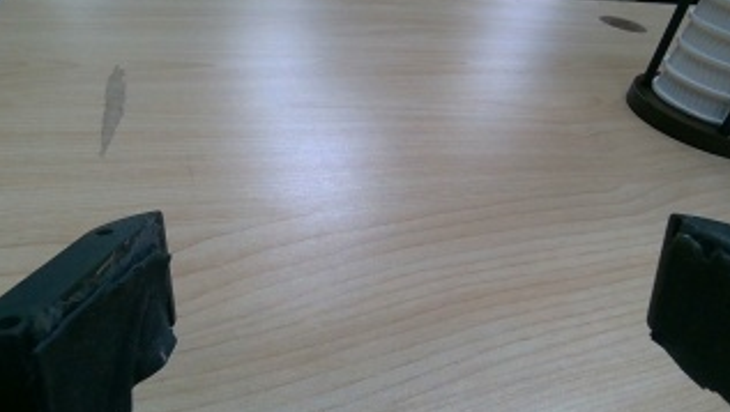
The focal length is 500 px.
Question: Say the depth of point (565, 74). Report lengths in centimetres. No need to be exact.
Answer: 38cm.

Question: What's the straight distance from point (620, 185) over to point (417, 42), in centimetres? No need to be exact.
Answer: 19cm.

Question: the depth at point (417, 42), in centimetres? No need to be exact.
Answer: 38cm.

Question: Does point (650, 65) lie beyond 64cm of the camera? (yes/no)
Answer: No.

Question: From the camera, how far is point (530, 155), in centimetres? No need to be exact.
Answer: 27cm.

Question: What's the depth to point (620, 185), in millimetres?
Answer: 257mm.

